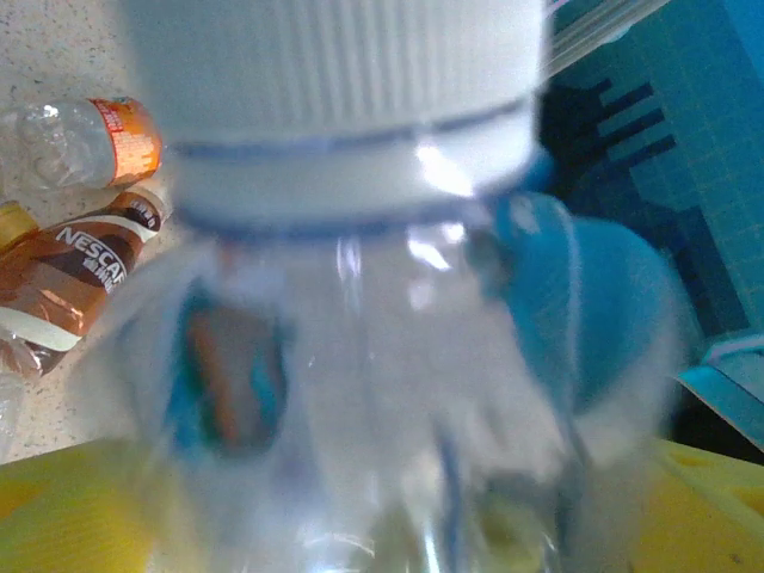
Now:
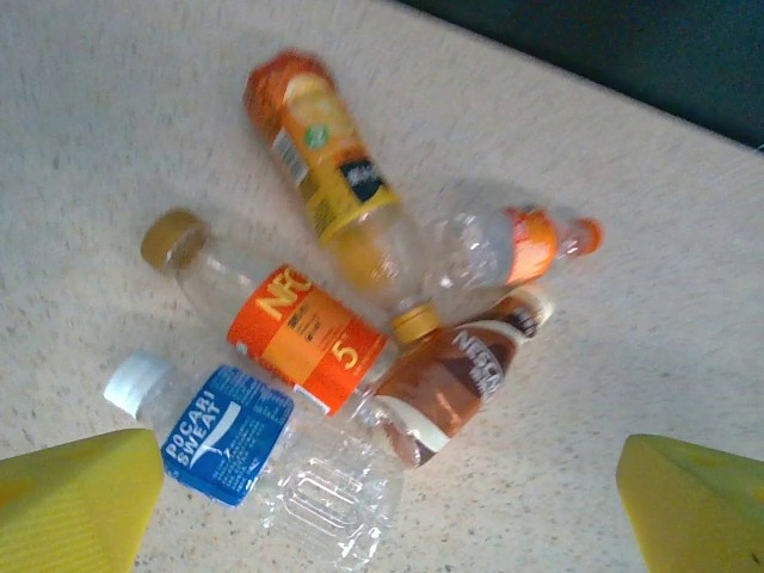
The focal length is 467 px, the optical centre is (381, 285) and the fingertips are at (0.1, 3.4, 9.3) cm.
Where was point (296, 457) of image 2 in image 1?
out of view
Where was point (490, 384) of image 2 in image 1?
[110, 274]
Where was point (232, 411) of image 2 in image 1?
out of view
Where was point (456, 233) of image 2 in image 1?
[30, 122]
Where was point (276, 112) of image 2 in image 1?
out of view
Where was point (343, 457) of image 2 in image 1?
out of view
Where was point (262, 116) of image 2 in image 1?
out of view
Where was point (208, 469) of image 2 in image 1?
out of view
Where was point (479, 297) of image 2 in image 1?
[84, 195]
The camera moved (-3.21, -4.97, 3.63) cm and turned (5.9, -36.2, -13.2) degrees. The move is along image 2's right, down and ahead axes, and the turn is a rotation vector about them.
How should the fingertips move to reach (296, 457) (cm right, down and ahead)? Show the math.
Match in image 1: out of view, so can't triangulate
Depth ~ 23.5 cm
Right of the camera = (x - centre x) * depth / focal length = (296 - 381) * 23.5 / 467 = -4.3 cm
Down from the camera = (y - centre y) * depth / focal length = (457 - 285) * 23.5 / 467 = 8.7 cm
From the fingertips = (right, down, depth) - fingertips = (-4.3, 8.7, 23.5) - (0.1, 3.4, 9.3) = (-4.4, 5.3, 14.2) cm
Between the fingers? no
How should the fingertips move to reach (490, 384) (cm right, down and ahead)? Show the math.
Match in image 1: (110, 274)
Lens distortion: small
Corrected for the turn = (110, 274) rotated by (-5.9, 36.2, 13.2) degrees = (432, 300)
Disparity in y = 300 - 384 = -84 px
Pixels from centre = 300 - 285 = 15 px
Depth = (focal length * move down - pixels from centre * move ahead) / disparity = (467 * (-4.97) - 15 * 3.63) / (-84) = (-2320.99 - 54.45) / (-84) = -2375.44 / (-84) = 28.3 cm
Right of the camera = (x - centre x) * depth / focal length = (490 - 381) * 28.3 / 467 = 6.6 cm
Down from the camera = (y - centre y) * depth / focal length = (384 - 285) * 28.3 / 467 = 6.0 cm
From the fingertips = (right, down, depth) - fingertips = (6.6, 6.0, 28.3) - (0.1, 3.4, 9.3) = (6.5, 2.6, 19.0) cm
Between the fingers? no
